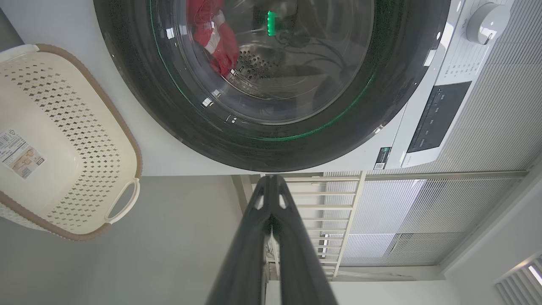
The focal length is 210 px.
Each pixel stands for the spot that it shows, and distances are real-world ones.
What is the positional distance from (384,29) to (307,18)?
132 millimetres

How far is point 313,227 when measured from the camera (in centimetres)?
197.2

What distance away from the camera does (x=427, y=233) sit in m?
2.123

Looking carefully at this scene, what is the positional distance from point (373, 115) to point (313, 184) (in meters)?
1.377

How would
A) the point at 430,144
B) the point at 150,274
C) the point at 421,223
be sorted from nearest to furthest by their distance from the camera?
1. the point at 430,144
2. the point at 150,274
3. the point at 421,223

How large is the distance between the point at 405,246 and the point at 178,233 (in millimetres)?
2436

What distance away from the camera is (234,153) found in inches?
16.33

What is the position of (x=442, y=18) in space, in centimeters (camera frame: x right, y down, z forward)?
(21.5, -18.2, 24.5)

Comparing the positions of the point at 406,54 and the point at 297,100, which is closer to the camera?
the point at 406,54

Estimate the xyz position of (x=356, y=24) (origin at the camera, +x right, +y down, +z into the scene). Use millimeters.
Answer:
(136, -219, 321)

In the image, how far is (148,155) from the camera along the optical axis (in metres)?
0.471

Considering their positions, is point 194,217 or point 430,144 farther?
point 194,217

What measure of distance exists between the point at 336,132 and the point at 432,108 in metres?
0.164

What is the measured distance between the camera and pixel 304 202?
5.917 feet

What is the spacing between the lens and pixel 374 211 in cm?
195.9

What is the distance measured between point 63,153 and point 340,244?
222.5 centimetres

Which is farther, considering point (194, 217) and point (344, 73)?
point (194, 217)

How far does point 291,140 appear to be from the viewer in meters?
0.413

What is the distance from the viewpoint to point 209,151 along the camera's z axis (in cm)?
41.1

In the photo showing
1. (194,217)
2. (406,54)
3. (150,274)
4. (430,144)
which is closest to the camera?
(406,54)

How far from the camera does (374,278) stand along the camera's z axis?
8.227 feet

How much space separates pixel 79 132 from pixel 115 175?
113 mm

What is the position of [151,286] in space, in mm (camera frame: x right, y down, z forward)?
(-432, 447, 734)
